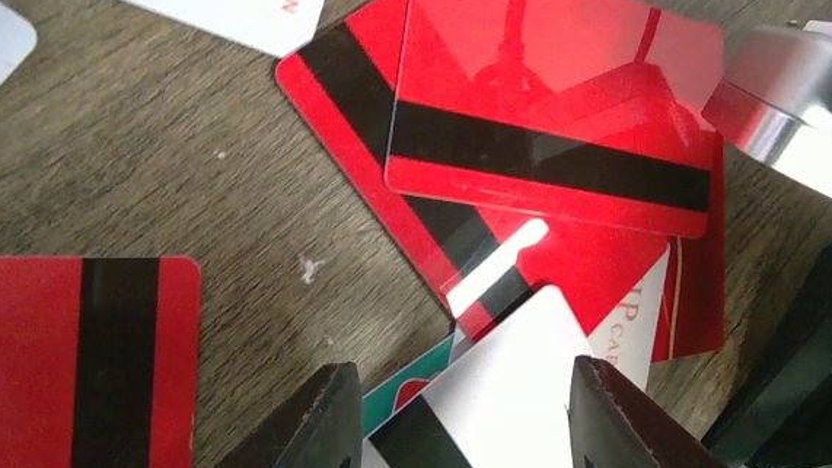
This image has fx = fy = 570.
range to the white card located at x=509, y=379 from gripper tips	1.1 inches
